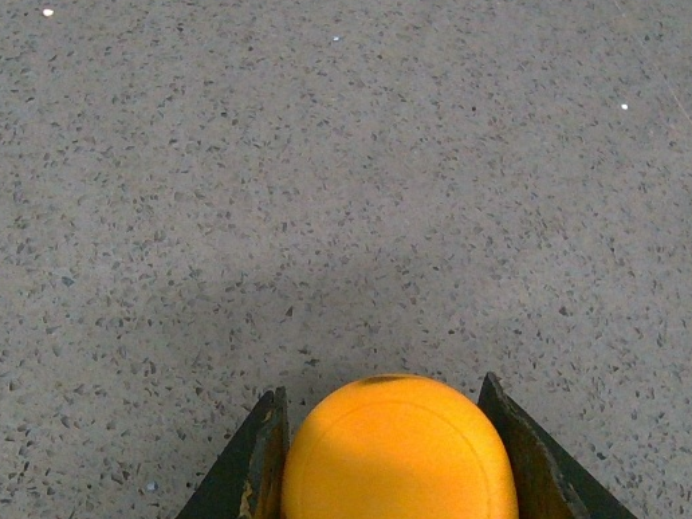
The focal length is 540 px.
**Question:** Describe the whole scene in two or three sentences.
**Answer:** A smooth, rounded orange object sits at the bottom edge of the view, with a dark finger on each side of it. Behind it is a grey surface covered in dark specks, with a few small bright spots. Nothing else is resting on the surface in view.

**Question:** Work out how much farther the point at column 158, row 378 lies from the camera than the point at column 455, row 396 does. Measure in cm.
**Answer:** roughly 6.8 cm

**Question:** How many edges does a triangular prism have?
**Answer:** A triangular prism has nine edges.

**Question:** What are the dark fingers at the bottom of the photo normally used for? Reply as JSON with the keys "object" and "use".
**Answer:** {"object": "gripper fingers", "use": "grasping and holding things"}

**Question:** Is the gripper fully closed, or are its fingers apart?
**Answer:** Fingers apart, around something

